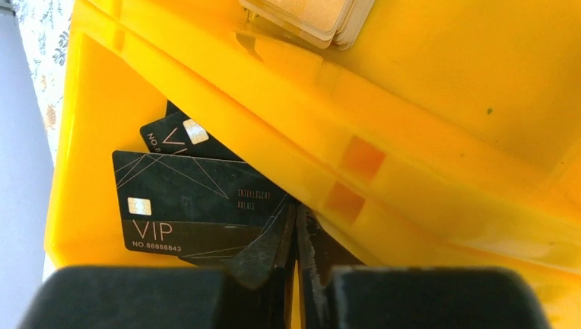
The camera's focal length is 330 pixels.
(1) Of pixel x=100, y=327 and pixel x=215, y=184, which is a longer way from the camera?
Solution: pixel x=215, y=184
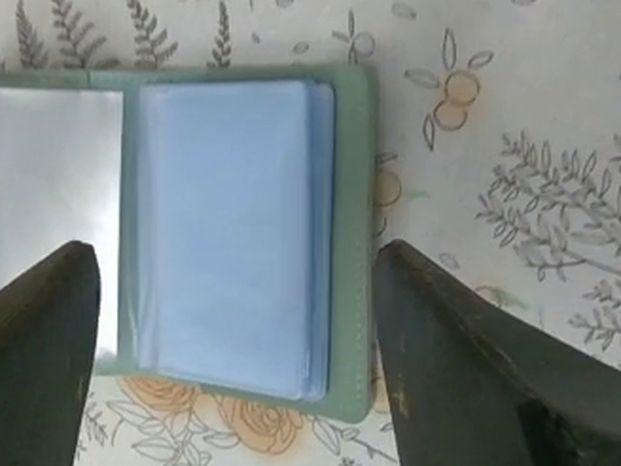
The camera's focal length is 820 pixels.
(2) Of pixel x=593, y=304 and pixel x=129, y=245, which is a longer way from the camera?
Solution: pixel x=129, y=245
